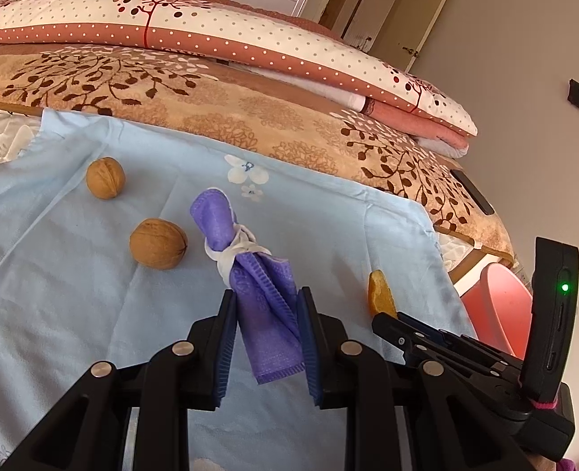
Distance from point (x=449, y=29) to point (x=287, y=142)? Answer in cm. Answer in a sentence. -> Point (x=287, y=142) and point (x=449, y=29) sit about 249.2 cm from each other.
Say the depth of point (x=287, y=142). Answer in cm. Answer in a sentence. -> In camera coordinates, point (x=287, y=142) has a depth of 36.7 cm.
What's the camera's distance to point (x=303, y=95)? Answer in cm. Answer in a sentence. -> In this image, the depth of point (x=303, y=95) is roughly 49.3 cm.
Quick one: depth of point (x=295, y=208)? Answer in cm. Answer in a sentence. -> From where the picture was taken, point (x=295, y=208) is about 27.6 cm away.
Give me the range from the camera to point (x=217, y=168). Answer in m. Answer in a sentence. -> Relative to the camera, point (x=217, y=168) sits at a depth of 0.260 m.
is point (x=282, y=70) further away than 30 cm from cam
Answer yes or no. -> Yes.
